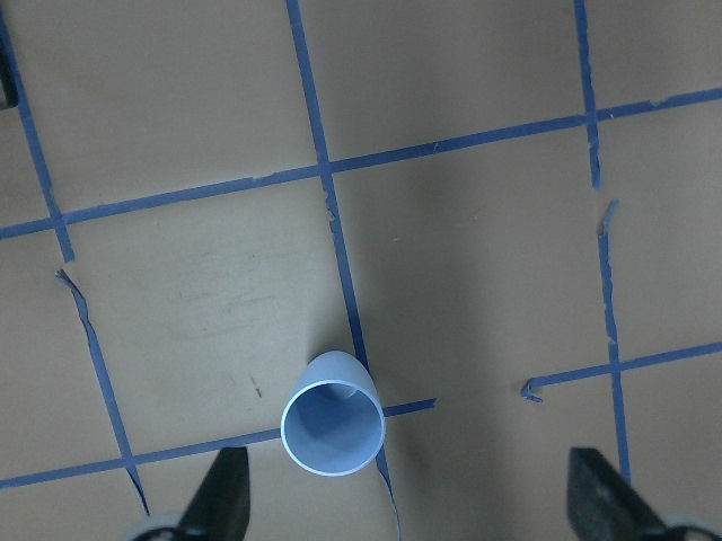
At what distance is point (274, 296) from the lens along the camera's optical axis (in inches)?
18.89

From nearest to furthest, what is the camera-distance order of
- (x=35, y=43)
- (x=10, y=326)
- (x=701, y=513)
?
1. (x=35, y=43)
2. (x=10, y=326)
3. (x=701, y=513)

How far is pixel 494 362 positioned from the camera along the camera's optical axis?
500mm

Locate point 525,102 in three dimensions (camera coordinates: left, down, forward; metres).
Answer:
(-0.140, -0.149, 0.456)

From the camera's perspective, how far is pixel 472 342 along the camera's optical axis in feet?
1.63

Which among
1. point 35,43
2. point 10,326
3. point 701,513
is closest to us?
point 35,43

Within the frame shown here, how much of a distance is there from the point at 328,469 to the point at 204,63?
1.137 feet

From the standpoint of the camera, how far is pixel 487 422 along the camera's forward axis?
0.51m

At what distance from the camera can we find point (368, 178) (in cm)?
46.3

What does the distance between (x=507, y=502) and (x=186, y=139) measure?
1.522 feet

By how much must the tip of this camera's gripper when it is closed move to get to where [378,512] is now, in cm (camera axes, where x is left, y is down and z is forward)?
(-0.2, 18.3, 36.5)

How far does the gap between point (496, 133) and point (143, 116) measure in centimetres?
30.5

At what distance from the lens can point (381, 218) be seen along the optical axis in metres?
0.47

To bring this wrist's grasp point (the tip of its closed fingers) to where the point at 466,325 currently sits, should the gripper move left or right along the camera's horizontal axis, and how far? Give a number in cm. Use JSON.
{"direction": "right", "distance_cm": 8.4}

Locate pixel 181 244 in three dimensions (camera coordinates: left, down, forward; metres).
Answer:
(0.163, -0.026, 0.467)

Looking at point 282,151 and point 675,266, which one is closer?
point 282,151

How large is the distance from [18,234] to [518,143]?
1.470 feet

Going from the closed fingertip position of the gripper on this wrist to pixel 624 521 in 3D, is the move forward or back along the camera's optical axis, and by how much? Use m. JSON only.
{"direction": "back", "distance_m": 0.047}

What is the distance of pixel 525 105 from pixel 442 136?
0.251 feet

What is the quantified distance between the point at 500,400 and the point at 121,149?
16.37 inches

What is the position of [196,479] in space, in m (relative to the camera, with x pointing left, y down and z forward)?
(0.163, 0.202, 0.511)

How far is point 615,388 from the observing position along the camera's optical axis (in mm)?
510

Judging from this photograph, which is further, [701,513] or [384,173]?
[701,513]

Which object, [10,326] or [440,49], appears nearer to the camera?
[440,49]

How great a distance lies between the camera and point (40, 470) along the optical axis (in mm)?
502

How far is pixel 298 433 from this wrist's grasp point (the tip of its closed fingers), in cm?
28.2

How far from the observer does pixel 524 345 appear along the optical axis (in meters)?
0.50
